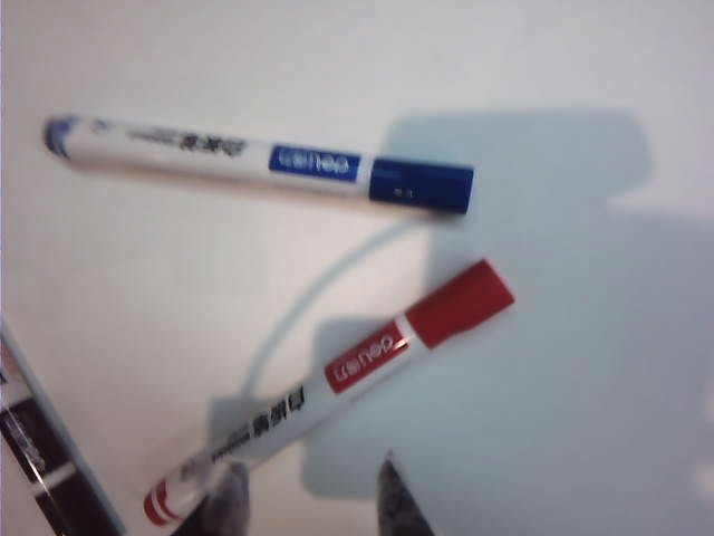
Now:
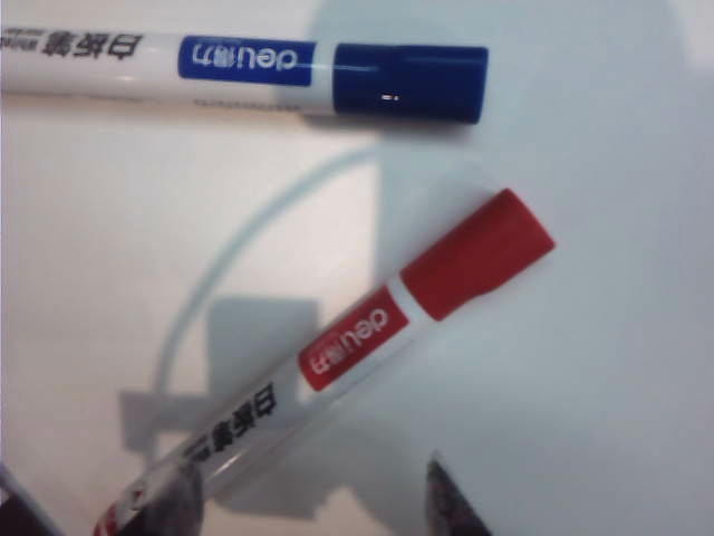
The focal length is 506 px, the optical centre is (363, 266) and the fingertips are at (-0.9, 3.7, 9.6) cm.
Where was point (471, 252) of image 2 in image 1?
[456, 301]
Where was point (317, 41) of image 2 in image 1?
[361, 156]
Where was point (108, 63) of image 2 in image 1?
[223, 159]
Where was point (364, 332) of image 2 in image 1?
[375, 352]
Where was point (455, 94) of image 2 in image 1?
[451, 196]
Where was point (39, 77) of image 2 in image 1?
[173, 164]
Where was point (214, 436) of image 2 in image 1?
[254, 425]
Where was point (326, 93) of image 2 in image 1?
[365, 188]
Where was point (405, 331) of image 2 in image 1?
[405, 354]
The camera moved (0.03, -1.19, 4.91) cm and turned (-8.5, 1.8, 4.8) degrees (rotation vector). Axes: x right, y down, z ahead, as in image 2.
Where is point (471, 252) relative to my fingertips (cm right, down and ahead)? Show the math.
Match in image 1: (456, 301)
Lens distortion: small
With the camera's turn undone = (456, 301) rotated by (8.5, -1.8, -4.8) degrees = (439, 219)
Disparity in y = 219 − 252 = -33 px
Pixels from centre = 219 − 266 = -47 px
Depth = (focal length × move down − pixels from centre × move ahead) ÷ disparity = (506 × (-1.19) − (-47) × 4.91) ÷ (-33) = (-602.14 − (-230.77)) ÷ (-33) = -371.37 ÷ (-33) = 11.3 cm
Right of the camera = (x − centre x) × depth ÷ focal length = (471 − 363) × 11.3 ÷ 506 = 2.4 cm
Down from the camera = (y − centre y) × depth ÷ focal length = (252 − 266) × 11.3 ÷ 506 = -0.3 cm
Offset = (right, down, depth) − fingertips = (2.4, -0.3, 11.3) − (-0.9, 3.7, 9.6) = (3.3, -4.0, 1.7) cm
Between the fingers? no
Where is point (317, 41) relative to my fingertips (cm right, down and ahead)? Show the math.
Match in image 1: (361, 156)
Lens distortion: small
With the camera's turn undone = (361, 156) rotated by (8.5, -1.8, -4.8) degrees = (332, 75)
Disparity in y = 75 − 41 = 34 px
Pixels from centre = 75 − 266 = -191 px
Depth = (focal length × move down − pixels from centre × move ahead) ÷ disparity = (506 × (-1.19) − (-191) × 4.91) ÷ 34 = (-602.14 − (-937.81)) ÷ 34 = 335.67 ÷ 34 = 9.9 cm
Right of the camera = (x − centre x) × depth ÷ focal length = (317 − 363) × 9.9 ÷ 506 = -0.9 cm
Down from the camera = (y − centre y) × depth ÷ focal length = (41 − 266) × 9.9 ÷ 506 = -4.4 cm
Offset = (right, down, depth) − fingertips = (-0.9, -4.4, 9.9) − (-0.9, 3.7, 9.6) = (0.0, -8.1, 0.3) cm
Between the fingers? no
